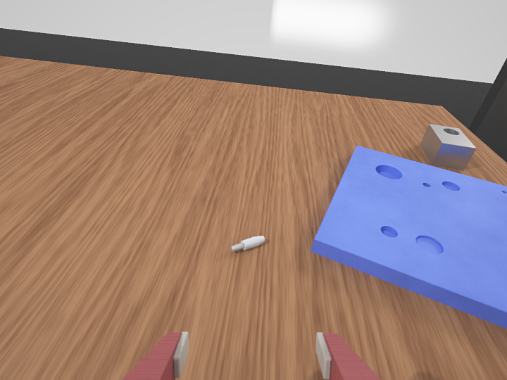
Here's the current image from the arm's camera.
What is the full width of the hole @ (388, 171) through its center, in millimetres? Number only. 32
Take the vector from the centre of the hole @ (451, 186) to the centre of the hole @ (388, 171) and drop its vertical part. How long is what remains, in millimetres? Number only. 71
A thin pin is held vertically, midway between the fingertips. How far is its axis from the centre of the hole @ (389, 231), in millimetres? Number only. 198
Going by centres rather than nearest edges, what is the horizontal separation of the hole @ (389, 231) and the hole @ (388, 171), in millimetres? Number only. 115
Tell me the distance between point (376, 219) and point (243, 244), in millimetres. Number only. 133
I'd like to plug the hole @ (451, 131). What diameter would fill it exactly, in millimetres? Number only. 22
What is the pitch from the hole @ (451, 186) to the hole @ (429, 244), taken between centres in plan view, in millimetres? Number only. 125
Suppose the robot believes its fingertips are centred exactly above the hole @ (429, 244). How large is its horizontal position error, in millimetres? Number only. 212
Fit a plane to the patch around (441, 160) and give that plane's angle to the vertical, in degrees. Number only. 0
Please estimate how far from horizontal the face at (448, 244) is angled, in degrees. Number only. 0
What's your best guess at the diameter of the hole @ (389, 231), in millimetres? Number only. 16
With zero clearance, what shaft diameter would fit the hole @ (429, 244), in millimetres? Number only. 24
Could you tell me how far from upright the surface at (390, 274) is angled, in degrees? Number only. 0
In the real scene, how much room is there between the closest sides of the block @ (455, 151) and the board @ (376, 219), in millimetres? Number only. 36
